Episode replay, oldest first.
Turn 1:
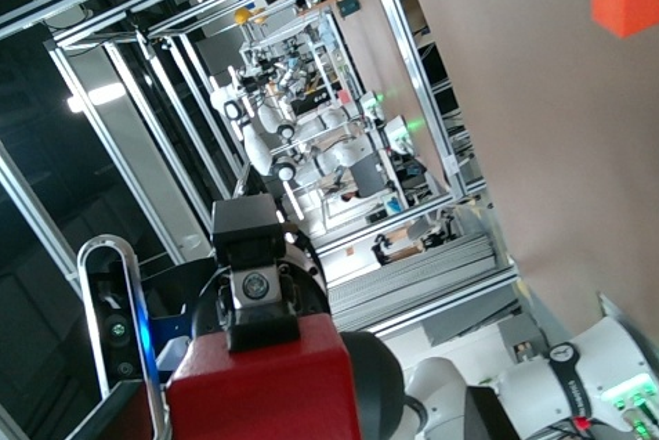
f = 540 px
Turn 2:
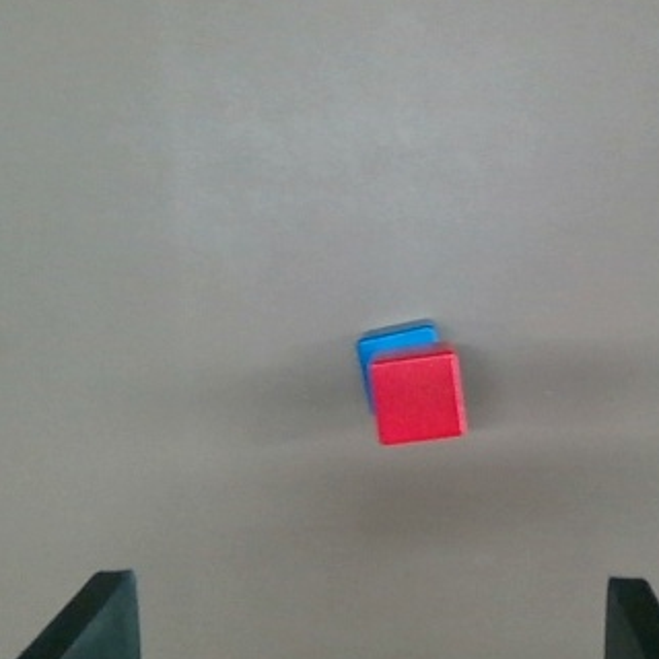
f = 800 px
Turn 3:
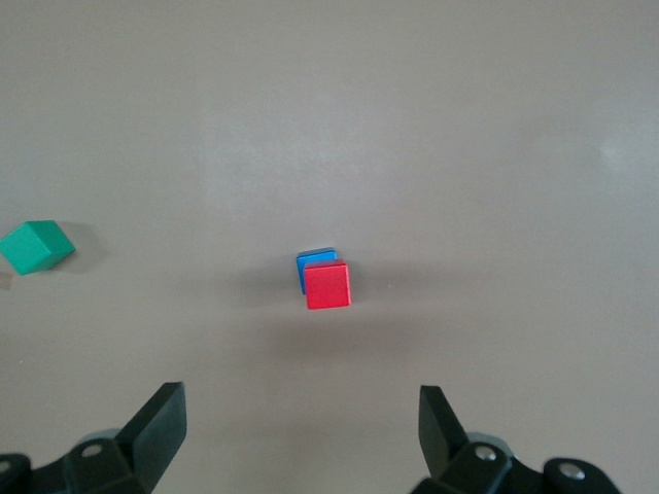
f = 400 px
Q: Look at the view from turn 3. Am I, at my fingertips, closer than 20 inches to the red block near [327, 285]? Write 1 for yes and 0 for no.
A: 1
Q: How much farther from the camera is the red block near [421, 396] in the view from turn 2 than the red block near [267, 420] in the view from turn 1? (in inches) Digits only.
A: 11.6
